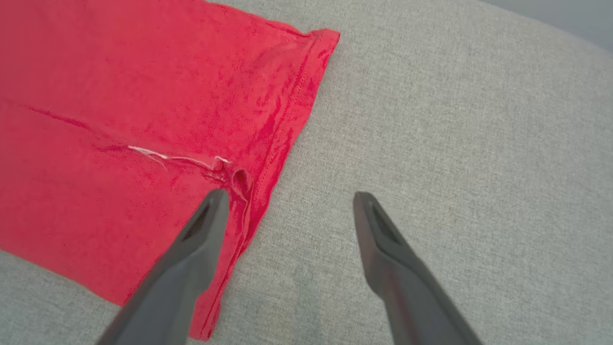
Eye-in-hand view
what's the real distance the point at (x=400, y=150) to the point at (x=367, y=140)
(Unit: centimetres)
2.5 cm.

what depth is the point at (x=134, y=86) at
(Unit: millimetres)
217 mm.

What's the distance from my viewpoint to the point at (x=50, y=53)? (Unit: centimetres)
21.5 cm.

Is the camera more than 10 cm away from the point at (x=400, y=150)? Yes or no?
Yes.

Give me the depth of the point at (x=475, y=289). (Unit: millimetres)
212 mm.

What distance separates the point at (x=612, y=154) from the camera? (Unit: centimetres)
27.0 cm.

